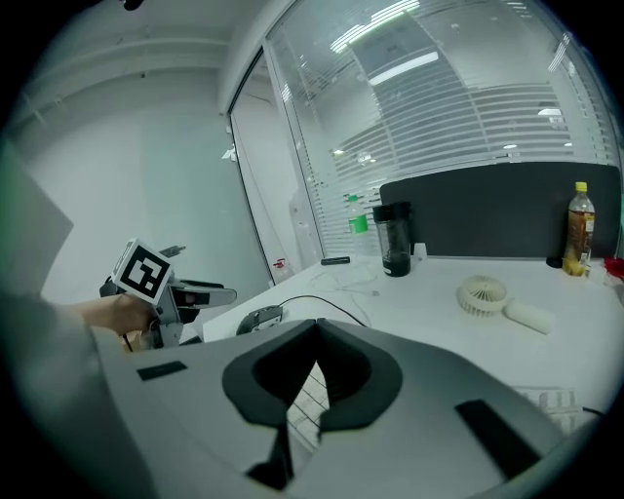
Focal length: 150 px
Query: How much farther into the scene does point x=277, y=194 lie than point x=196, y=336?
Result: 30.4 inches
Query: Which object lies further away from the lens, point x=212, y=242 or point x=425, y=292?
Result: point x=212, y=242
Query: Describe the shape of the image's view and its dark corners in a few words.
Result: round fisheye view with black corners
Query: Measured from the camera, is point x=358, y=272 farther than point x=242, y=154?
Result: no
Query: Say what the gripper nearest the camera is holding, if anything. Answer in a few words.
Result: nothing visible
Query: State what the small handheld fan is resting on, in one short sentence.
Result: The fan is lying on the white desk.
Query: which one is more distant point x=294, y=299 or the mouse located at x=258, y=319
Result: point x=294, y=299
